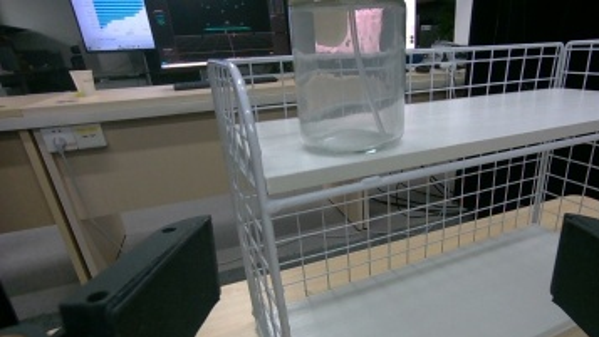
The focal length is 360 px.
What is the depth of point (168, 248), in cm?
7.4
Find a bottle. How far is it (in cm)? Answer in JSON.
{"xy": [348, 76], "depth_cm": 17.9}
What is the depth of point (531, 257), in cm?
43.6
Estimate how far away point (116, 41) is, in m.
3.351
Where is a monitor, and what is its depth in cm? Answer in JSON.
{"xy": [166, 25], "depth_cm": 148.9}
